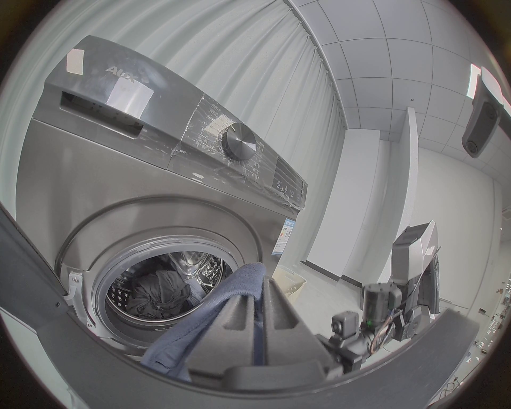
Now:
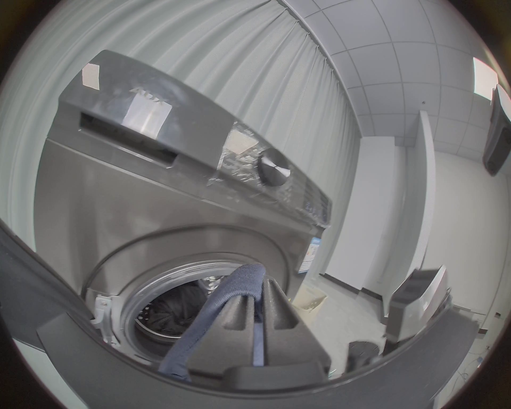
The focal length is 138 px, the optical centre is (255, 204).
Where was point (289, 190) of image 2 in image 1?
[257, 167]
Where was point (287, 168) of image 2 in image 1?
[254, 143]
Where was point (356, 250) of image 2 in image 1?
[336, 238]
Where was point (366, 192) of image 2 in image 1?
[347, 183]
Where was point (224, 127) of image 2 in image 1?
[191, 102]
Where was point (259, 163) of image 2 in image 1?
[224, 136]
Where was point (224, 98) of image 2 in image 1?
[206, 82]
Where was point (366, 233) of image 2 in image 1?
[347, 223]
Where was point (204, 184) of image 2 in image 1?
[168, 155]
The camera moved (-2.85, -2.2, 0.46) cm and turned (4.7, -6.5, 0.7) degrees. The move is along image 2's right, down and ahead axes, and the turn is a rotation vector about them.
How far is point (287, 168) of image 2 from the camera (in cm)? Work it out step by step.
Same point in image 1: (254, 143)
Lens distortion: small
Corrected for the turn = (254, 143) rotated by (-4.7, 6.5, -0.7) degrees = (269, 156)
Parallax in x = 269 - 287 = -18 px
Pixels from centre = 269 - 255 = 14 px
Depth = (focal length × move right - pixels from centre × move ahead) / parallax = (138 × (-2.85) - 14 × 0.46) / (-18) = (-393.3 - 6.44) / (-18) = -399.74 / (-18) = 22.2 cm
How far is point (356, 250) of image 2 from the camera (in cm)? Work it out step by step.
Same point in image 1: (336, 238)
Lens distortion: too large to triangulate
Estimated depth ≈ 186.4 cm
